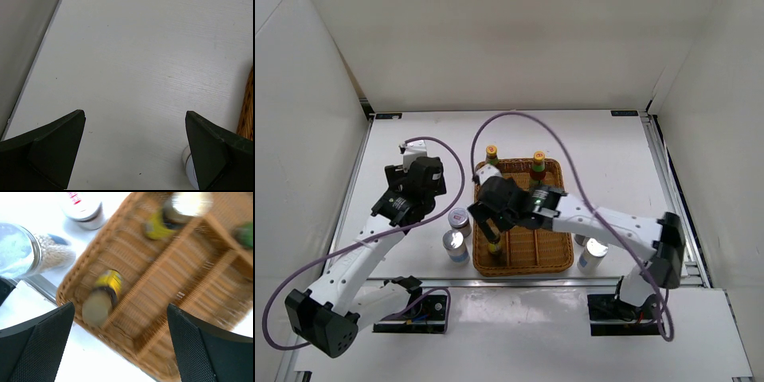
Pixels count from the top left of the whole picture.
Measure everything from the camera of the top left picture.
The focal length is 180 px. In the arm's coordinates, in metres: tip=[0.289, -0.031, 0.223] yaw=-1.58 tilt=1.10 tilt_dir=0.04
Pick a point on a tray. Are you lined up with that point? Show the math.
Tray: at (252, 92)
Where the gripper would land, going straight down: (149, 125)
Offset right in the image ≈ 0.172 m
Offset up in the image ≈ 0.050 m
Image right, in the arm's axes = (cos(yaw), sin(yaw)) = (cos(-1.58), sin(-1.58)) = (-0.009, -1.000)
Image up, in the arm's axes = (-sin(yaw), cos(yaw)) = (1.000, -0.009)
Move = offset right × image right + offset up × image up = 0.172 × (-0.009, -1.000) + 0.050 × (1.000, -0.009) = (0.048, -0.172) m
New position = tip + move = (0.289, -0.031) + (0.048, -0.172) = (0.337, -0.203) m
Distance to move = √(0.048² + (-0.172)²) = 0.179 m
Lined up (within 0.02 m)? 0.179 ≥ 0.02, so no
